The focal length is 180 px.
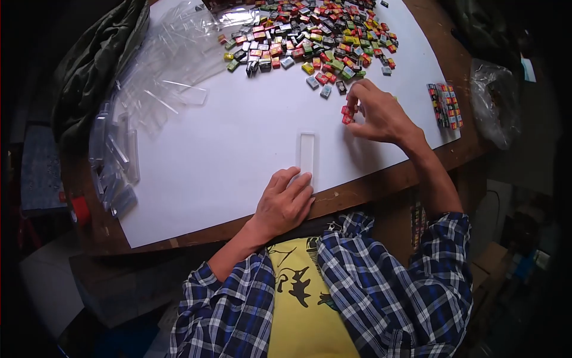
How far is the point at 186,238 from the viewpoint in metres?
0.388

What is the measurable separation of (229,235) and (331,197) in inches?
9.57

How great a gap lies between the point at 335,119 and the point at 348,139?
0.051 metres

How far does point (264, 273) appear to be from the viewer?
24.1cm

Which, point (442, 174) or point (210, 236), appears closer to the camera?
point (442, 174)

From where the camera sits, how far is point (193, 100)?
1.125 feet

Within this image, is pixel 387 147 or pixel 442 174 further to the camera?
pixel 387 147

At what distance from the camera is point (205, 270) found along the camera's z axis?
31.2 centimetres

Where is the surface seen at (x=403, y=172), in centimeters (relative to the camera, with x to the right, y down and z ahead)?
(28.2, -2.3, 38.4)

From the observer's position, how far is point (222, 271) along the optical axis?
313 mm

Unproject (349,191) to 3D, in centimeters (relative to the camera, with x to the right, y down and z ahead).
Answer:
(13.6, 2.2, 38.9)

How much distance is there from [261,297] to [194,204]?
10.50 inches

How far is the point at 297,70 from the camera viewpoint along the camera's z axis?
1.123ft

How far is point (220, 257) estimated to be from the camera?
333 millimetres

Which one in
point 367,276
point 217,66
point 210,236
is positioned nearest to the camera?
point 367,276

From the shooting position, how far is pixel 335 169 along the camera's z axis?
368mm

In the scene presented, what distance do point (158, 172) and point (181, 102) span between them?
17.4cm

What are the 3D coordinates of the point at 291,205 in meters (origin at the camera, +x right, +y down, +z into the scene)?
(0.007, 0.041, 0.317)

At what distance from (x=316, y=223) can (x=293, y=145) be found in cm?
17.1

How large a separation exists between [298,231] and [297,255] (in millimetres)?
86

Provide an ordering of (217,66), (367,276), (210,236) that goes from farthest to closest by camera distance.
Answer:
(210,236) > (217,66) > (367,276)

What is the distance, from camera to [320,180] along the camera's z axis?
0.372m
